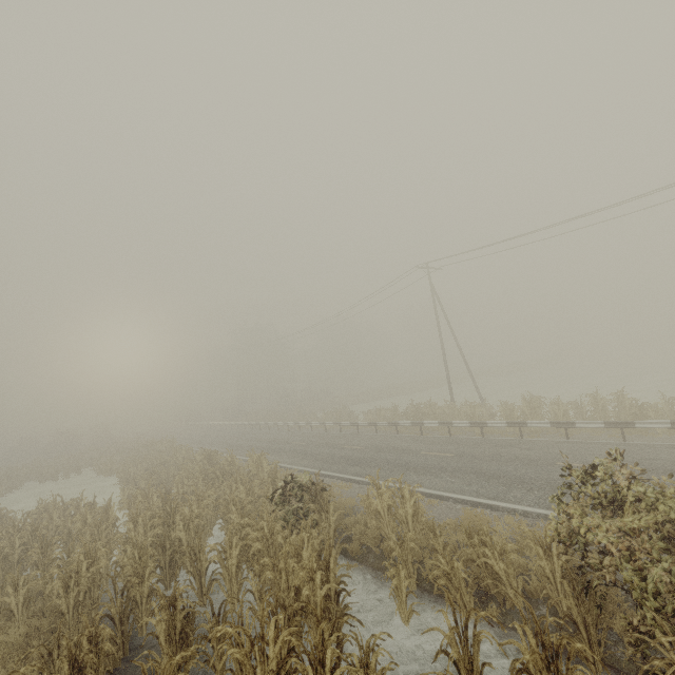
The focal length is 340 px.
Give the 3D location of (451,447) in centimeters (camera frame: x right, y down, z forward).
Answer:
(555, 535, 1638)

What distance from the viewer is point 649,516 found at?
5047mm

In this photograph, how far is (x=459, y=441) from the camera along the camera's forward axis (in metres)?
17.5

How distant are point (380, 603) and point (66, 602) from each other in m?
6.94

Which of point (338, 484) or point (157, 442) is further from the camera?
point (157, 442)

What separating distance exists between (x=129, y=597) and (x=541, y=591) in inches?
324

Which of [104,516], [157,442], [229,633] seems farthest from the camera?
[157,442]

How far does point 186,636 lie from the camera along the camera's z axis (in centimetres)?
636

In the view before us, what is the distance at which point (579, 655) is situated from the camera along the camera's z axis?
494 centimetres

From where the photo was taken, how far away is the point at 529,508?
9344mm

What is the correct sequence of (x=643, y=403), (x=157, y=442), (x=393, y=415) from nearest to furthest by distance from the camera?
(x=643, y=403) < (x=393, y=415) < (x=157, y=442)

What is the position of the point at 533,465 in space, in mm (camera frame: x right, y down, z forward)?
(7060, 4624, 12180)

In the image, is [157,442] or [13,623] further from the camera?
[157,442]

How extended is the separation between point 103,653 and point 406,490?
6380 millimetres

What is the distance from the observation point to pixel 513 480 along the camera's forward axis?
11.3m

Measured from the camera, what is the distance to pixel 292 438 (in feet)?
88.6

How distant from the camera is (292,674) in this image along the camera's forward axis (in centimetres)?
509

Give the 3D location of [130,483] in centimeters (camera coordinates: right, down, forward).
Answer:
(-1209, 852, 1969)

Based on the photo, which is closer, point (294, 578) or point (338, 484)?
point (294, 578)
